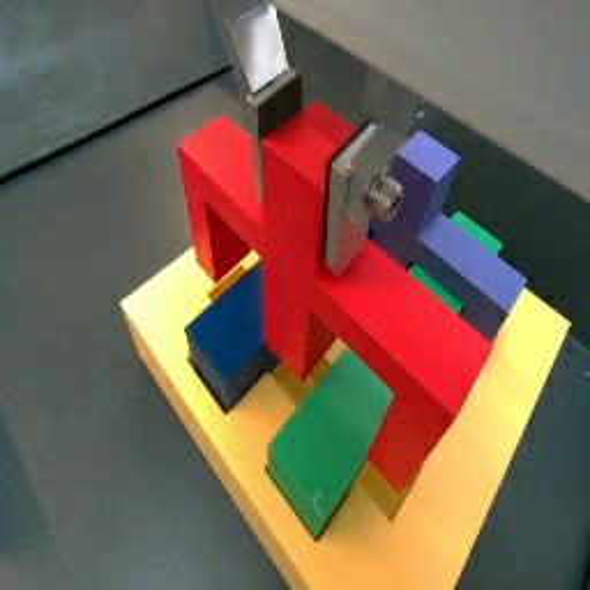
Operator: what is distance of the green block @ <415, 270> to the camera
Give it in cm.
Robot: Approximately 24.0 cm.
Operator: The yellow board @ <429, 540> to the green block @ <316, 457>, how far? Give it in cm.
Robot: Straight line: 7.1 cm.
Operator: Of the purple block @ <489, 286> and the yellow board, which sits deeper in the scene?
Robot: The purple block is the farther one.
